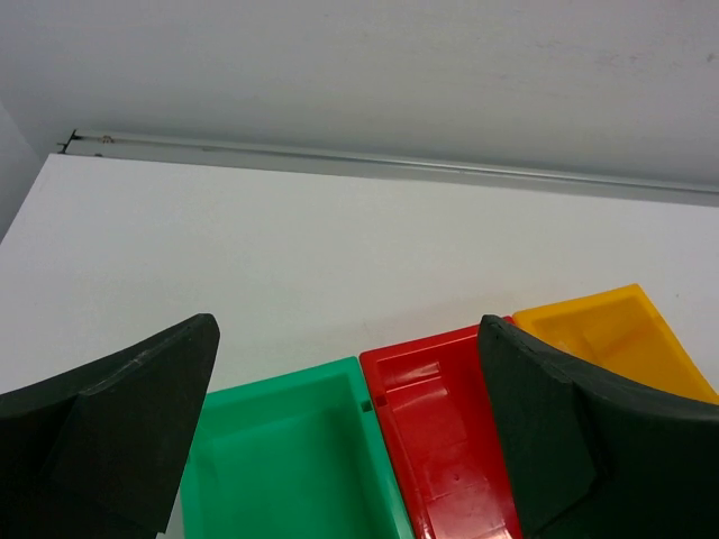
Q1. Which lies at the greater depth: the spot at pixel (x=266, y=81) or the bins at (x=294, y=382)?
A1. The spot at pixel (x=266, y=81).

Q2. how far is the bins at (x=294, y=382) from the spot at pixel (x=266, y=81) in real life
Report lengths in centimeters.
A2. approx 34.5cm

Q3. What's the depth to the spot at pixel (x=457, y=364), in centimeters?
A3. The depth is 34.8cm.

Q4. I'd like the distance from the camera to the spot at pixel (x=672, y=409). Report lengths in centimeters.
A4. It's about 6.7cm away.

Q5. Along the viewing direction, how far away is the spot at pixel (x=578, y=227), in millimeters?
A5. Depth: 479mm.

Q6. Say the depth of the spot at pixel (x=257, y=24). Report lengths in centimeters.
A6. Maybe 42.3cm.

